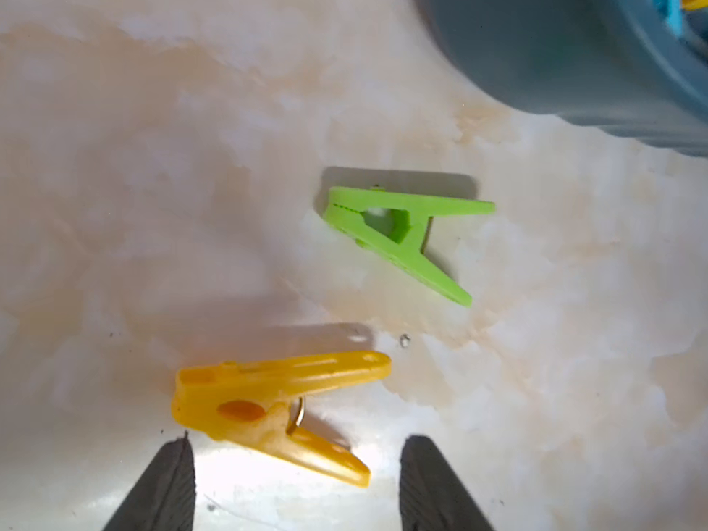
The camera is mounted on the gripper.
Going to the green clothespin seen at column 398, row 245 after the yellow clothespin seen at column 234, row 399, would the gripper head right or left? Format: JSON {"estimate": "right"}
In the camera's image, would moving the green clothespin seen at column 398, row 245 straight to the left head it toward the yellow clothespin seen at column 234, row 399? Format: JSON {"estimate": "yes"}
